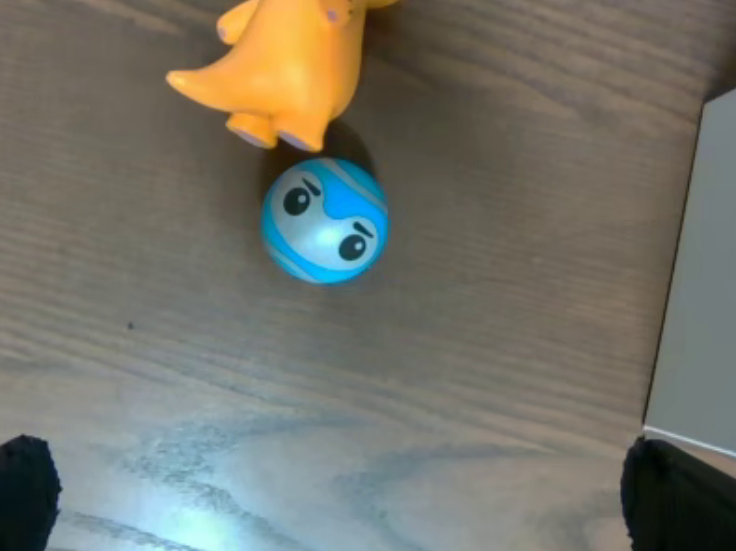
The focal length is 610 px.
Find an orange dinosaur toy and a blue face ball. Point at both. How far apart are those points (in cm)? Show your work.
Orange dinosaur toy: at (280, 80), depth ~ 26.3 cm
Blue face ball: at (325, 226), depth ~ 25.6 cm
Offset across the image ~ 6.7 cm
Depth offset = 26.3 - 25.6 = 0.7 cm
Straight-line distance = sqrt(offset across the image**2 + depth offset**2) = sqrt(6.7**2 + 0.7**2) = 6.7 cm
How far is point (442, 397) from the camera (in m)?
0.31
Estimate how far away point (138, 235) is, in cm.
30.8
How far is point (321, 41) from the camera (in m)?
0.26
